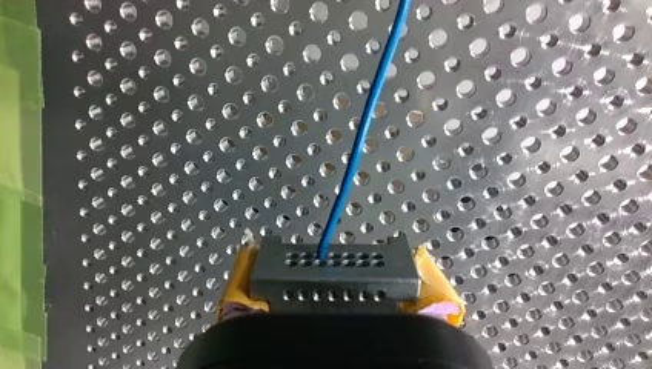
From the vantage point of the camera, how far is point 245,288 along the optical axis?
119 mm

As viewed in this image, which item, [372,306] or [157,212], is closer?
[372,306]

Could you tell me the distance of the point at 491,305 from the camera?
28.5cm

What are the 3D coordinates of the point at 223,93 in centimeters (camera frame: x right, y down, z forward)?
(-5.7, -5.7, 25.5)

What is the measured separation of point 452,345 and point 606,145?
203 millimetres

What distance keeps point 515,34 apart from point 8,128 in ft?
0.97

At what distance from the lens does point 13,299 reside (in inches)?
13.68

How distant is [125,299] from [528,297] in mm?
269

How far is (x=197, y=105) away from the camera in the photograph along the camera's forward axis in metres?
0.26

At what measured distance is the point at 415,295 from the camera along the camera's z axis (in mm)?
113

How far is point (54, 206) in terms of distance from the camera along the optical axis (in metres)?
0.31

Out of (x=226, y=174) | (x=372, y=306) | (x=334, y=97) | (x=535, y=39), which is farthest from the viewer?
(x=226, y=174)

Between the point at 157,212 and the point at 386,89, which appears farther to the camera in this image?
the point at 157,212

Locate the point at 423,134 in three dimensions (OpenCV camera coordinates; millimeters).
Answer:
(51, -34, 247)

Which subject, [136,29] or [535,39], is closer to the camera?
[535,39]

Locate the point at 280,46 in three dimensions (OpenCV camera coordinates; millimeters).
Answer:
(-24, -78, 240)

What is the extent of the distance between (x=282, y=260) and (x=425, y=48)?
15.3cm

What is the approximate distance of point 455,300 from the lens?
0.12 meters

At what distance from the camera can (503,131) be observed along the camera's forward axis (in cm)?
24.0

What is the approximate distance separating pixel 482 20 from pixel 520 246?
0.415 feet

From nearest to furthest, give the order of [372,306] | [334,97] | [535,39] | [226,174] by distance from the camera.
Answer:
[372,306], [535,39], [334,97], [226,174]

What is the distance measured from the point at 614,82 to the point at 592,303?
0.13 metres

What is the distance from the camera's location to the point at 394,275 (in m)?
0.11
